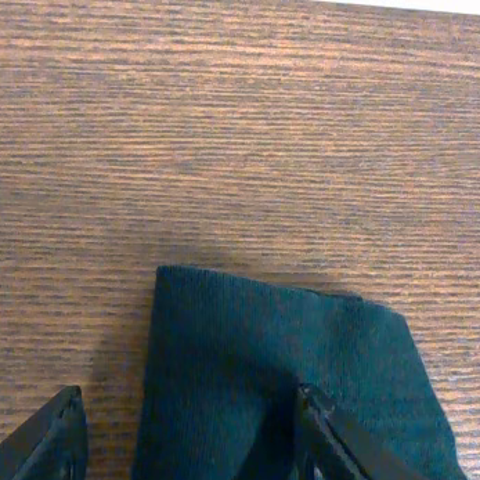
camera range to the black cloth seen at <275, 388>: 10.1 centimeters
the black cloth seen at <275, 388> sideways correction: right 1.9 centimeters
